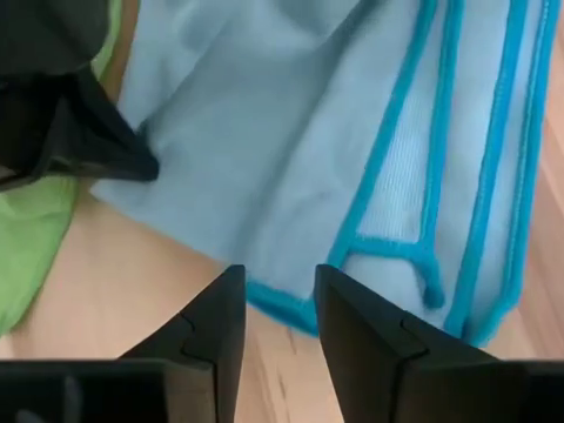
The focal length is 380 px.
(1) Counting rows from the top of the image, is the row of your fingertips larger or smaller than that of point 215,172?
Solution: Larger
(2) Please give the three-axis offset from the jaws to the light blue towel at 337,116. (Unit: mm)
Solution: 30 millimetres right, 36 millimetres up, 82 millimetres forward
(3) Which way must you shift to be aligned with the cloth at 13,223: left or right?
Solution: Left
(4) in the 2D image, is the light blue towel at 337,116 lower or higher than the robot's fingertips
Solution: Higher
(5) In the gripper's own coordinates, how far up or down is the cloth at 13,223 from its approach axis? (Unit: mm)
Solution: 27 millimetres down
